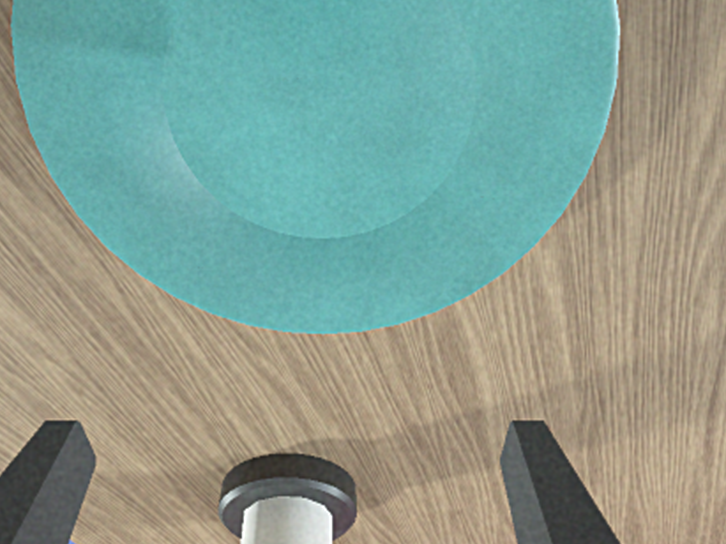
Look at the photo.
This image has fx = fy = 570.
[INFO] closest to lens, pixel (x=59, y=16) or the plate at (x=317, y=119): Pixel (x=59, y=16)
[INFO] deeper object, pixel (x=327, y=165) vs pixel (x=668, y=423): Pixel (x=668, y=423)
[INFO] pixel (x=251, y=265) vs pixel (x=142, y=147) nearer: Pixel (x=142, y=147)
[INFO] Euclidean the plate at (x=317, y=119)–pixel (x=327, y=165): 1.9 centimeters
